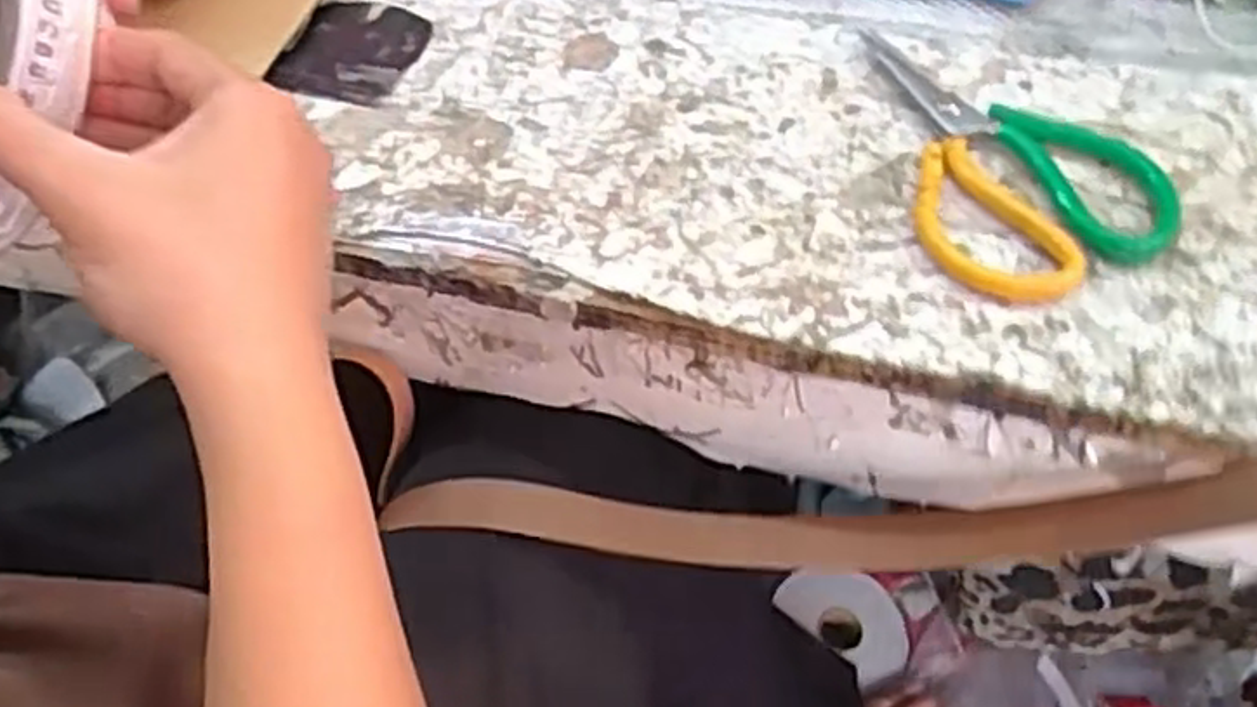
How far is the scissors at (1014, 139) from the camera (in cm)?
50.8
